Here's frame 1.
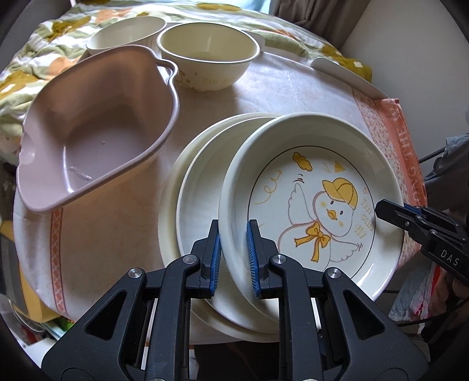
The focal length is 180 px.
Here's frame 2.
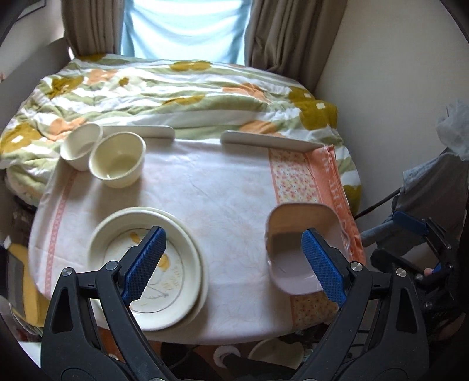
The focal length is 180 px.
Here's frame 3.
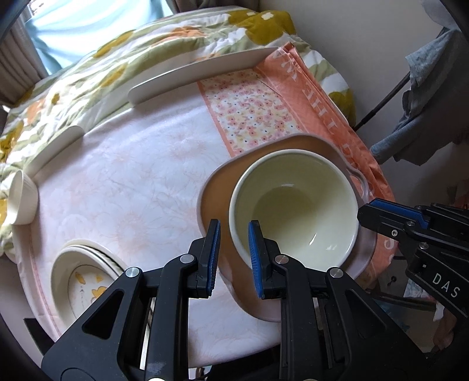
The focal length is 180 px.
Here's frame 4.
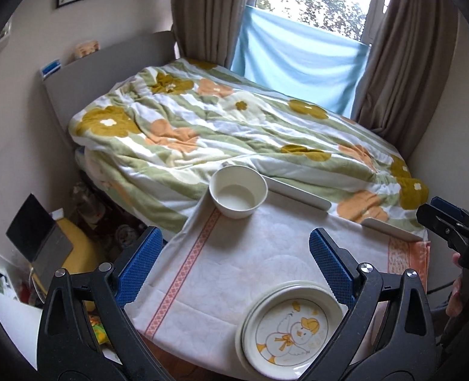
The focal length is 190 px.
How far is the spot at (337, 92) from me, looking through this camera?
1129mm
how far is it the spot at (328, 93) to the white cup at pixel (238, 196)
1292mm
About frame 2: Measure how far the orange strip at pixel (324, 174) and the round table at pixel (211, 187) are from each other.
272mm
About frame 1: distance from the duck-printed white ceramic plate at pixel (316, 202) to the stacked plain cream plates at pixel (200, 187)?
98mm
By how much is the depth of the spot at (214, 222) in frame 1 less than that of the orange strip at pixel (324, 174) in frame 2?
301mm
